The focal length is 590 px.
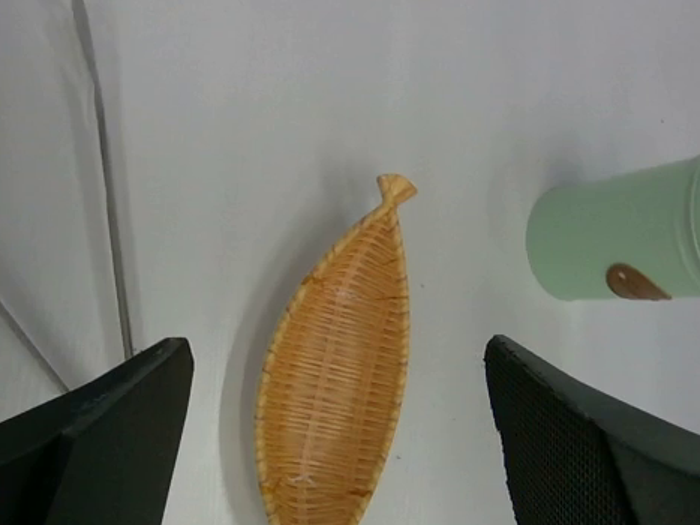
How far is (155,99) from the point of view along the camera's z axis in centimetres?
37.5

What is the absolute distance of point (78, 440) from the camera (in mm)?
87

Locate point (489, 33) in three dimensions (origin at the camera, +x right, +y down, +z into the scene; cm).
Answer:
(12.3, -20.3, 52.7)

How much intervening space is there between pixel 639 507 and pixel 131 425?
8.5 centimetres

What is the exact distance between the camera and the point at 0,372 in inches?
12.52

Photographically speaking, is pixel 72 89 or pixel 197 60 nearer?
pixel 72 89

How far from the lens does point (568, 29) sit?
0.579 meters

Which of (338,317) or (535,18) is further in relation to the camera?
(535,18)

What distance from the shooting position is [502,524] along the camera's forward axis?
0.485m

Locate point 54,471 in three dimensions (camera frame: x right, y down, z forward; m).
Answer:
(-0.041, 0.029, 0.079)

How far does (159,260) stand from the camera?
0.368m

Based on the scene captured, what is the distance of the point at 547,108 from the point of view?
0.556 m

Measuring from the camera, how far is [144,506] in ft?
0.378

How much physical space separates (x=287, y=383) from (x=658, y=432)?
0.321m

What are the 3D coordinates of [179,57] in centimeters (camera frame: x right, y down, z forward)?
(-11.3, -13.5, 38.5)

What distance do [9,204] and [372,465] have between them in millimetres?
280

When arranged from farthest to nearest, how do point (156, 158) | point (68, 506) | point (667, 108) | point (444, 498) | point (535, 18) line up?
point (667, 108)
point (535, 18)
point (444, 498)
point (156, 158)
point (68, 506)

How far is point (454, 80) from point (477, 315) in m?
0.200

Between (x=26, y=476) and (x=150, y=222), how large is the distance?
1.020 ft

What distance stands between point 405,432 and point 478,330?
0.108 metres

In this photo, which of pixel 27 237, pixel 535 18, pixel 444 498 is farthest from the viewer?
pixel 535 18

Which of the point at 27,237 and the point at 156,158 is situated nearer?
the point at 27,237

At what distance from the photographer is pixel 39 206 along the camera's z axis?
336 millimetres
